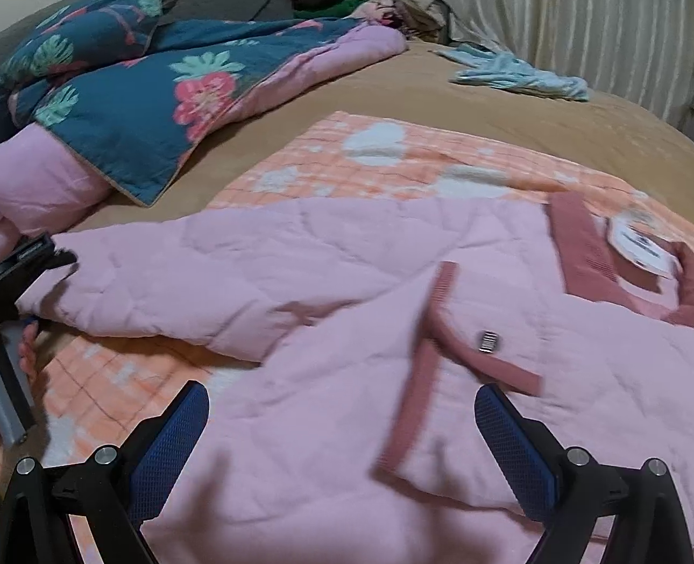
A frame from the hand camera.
Q: How distant is the peach checked blanket at (388,156) from pixel (274,126)?
A: 25.6 centimetres.
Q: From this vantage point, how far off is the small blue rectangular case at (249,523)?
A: I can't spot any small blue rectangular case.
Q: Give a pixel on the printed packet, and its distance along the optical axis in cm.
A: I can't tell, because I don't see any printed packet.
Q: In terms of distance to the camera, which is greater: pixel (356,354) or pixel (104,481)?
A: Pixel (356,354).
Q: Let me know the depth of pixel (169,302).
A: 22.1 centimetres.
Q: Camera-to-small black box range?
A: I don't see any small black box in this image.
Q: For this image, determine the depth of the light blue cloth.
A: 69.9 centimetres.
Q: From the camera's viewpoint, is the pale pink quilted jacket at (323,286) closer in than pixel (279,223)?
A: Yes.
